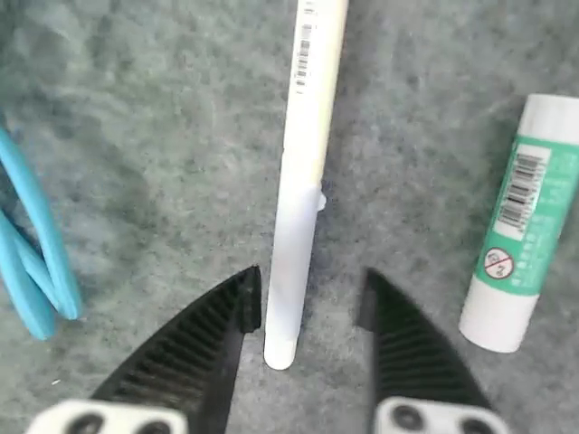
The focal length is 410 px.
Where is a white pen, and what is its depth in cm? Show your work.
Position in the image: (293, 209)
Endpoints: (279, 181), (322, 186)
Size in pixels = √((322 - 279)² + (186 - 181)²) = 43 px
Real size ≈ 1.3 cm
Depth = focal length · real size / size in pixels = 410 · 1.3 / 43 = 12.4 cm
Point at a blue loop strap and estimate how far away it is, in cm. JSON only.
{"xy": [37, 262], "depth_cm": 13.6}
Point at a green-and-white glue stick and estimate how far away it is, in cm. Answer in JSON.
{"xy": [521, 226], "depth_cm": 12.6}
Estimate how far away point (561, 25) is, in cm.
12.7
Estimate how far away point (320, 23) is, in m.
0.108
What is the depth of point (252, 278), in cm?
12.3
